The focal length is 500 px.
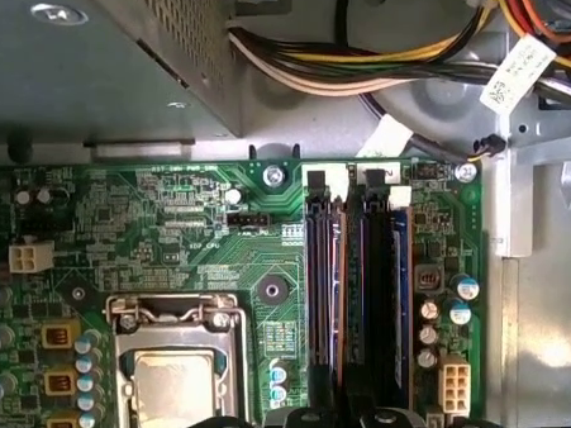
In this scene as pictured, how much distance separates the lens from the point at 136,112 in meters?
0.133

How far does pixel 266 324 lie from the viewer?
192 millimetres

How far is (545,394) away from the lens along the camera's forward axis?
0.681 ft

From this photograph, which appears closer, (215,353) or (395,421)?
(395,421)

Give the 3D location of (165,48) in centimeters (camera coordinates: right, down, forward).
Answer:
(-2.1, -2.9, 8.9)

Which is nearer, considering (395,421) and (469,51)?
(395,421)

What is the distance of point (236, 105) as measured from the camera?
0.607 feet

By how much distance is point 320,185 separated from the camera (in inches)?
6.87

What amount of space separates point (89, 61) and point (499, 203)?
0.533 ft

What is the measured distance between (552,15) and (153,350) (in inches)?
7.11

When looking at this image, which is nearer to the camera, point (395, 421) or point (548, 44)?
point (395, 421)

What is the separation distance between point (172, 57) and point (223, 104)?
2.40 inches

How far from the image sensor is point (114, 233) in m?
0.193

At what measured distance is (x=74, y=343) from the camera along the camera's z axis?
0.189 metres

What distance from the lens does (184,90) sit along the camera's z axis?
0.351 ft

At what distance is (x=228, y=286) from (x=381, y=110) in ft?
0.293

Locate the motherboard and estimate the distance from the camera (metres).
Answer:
(184, 238), 0.192 metres

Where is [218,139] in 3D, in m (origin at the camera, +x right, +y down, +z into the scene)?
(-0.026, -0.029, 0.196)
